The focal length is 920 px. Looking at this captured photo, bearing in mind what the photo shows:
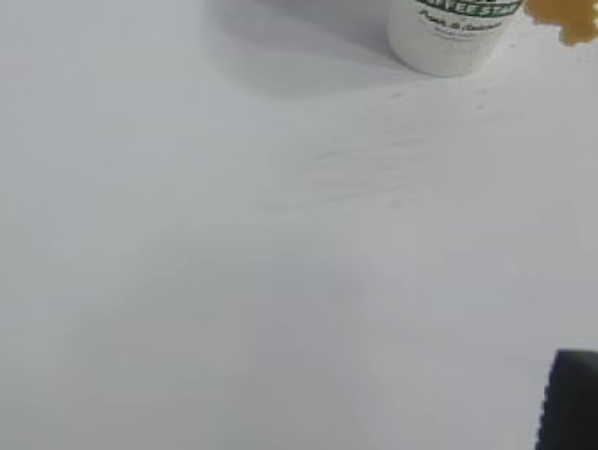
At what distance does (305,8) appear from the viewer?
498mm

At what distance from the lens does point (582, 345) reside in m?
0.41

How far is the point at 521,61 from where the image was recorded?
498mm

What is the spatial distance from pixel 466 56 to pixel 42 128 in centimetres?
21.5

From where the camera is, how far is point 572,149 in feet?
1.54

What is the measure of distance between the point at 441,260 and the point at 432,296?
19 millimetres

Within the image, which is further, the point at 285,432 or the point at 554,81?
the point at 554,81

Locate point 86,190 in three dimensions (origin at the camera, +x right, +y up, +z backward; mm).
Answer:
(-97, 16, -418)

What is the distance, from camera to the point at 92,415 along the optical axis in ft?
1.20

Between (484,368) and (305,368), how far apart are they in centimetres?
7.6

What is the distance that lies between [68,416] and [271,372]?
84 mm

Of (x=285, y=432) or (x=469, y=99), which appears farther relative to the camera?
(x=469, y=99)

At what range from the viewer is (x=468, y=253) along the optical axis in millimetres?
428

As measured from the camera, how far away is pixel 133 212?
16.36 inches

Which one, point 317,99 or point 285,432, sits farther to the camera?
point 317,99

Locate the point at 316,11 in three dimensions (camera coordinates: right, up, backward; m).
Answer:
(0.009, 0.115, -0.497)

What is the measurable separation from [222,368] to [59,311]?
7.3 cm

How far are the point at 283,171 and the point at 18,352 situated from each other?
0.486 ft

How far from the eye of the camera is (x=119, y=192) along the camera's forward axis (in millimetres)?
420

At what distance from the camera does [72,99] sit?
445 mm

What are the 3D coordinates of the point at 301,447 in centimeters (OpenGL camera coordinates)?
(0.1, -8.8, -36.9)
